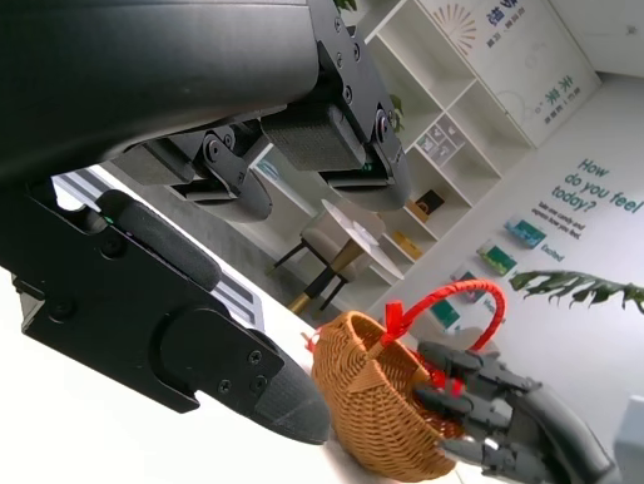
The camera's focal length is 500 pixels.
What's the z-distance of pixel (600, 309) from the camera?
[A] 2.83 m
[B] 1.42 m
[C] 11.28 m
[D] 5.65 m
Answer:
[A]
How far away from the viewer does the basket at (386, 411) sit?
[A] 0.89 m
[B] 0.47 m
[C] 0.13 m
[D] 0.25 m
Answer:
[B]
From the camera's point of view, which is nearer: pixel (635, 311) or pixel (287, 270)?
[A] pixel (287, 270)
[B] pixel (635, 311)
Answer:
[B]
depth of pixel (623, 236)
[A] 2.99 m
[B] 5.34 m
[C] 1.68 m
Answer:
[A]
How far back from the lens is pixel (580, 352)?
[A] 2.78 m
[B] 5.08 m
[C] 16.98 m
[D] 9.29 m
Answer:
[A]
Please determine how far apart the basket at (386, 411) and pixel (623, 236) are.
[A] 3.08 m
[B] 5.23 m
Answer:
[A]
